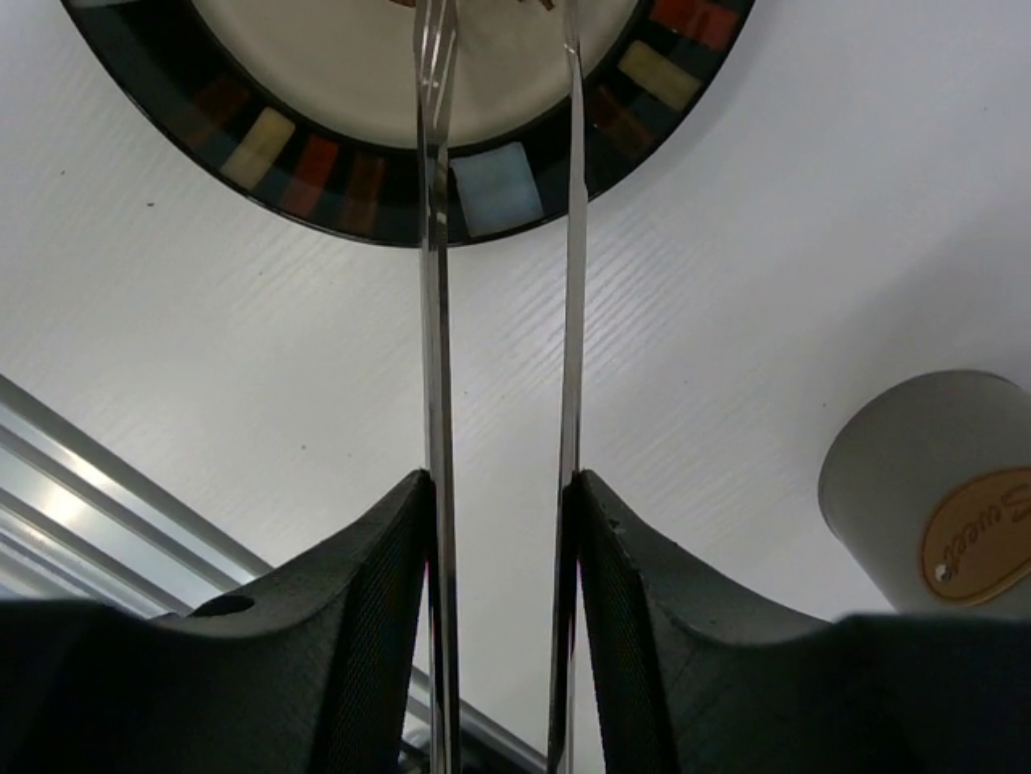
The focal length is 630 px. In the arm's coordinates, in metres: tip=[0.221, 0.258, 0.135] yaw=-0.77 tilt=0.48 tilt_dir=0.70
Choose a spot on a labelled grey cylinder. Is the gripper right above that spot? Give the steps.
Labelled grey cylinder: pixel (919, 460)
Spot straight below the gripper: (487, 326)
Error right in the picture ≈ 0.168 m
Error up in the picture ≈ -0.041 m
Picture right, in the arm's axes = (cos(yaw), sin(yaw)) = (cos(-0.77), sin(-0.77)) = (0.718, -0.696)
Picture up, in the arm's axes = (-sin(yaw), cos(yaw)) = (0.696, 0.718)
Move = error right × picture right + error up × picture up = 0.168 × (0.718, -0.696) + (-0.041) × (0.696, 0.718) = (0.092, -0.146) m
Goal = tip + move = (0.221, 0.258) + (0.092, -0.146) = (0.313, 0.112) m
Distance to move = √(0.092² + (-0.146)²) = 0.173 m
Lined up (within 0.02 m)? 0.173 ≥ 0.02, so no
